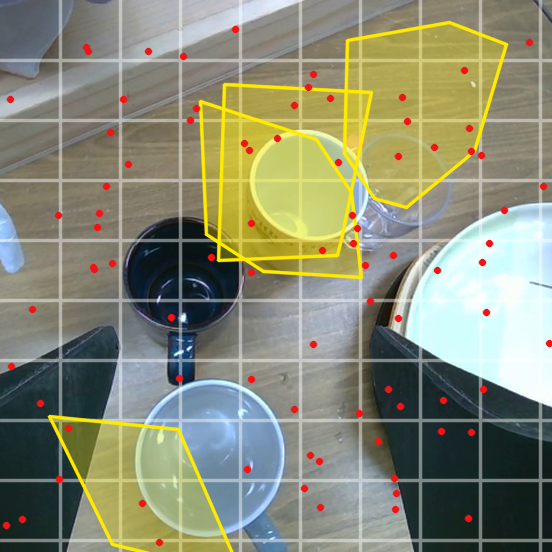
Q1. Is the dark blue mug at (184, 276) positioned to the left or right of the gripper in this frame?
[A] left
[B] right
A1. [A]

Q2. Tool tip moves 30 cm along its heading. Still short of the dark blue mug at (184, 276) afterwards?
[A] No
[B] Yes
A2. [A]

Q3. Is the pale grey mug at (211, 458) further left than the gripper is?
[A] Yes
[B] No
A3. [A]

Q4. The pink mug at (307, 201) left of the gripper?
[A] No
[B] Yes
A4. [A]

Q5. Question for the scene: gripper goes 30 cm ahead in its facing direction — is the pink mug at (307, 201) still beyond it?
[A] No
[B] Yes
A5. [A]

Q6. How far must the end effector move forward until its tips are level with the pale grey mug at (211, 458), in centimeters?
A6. 1.3 cm

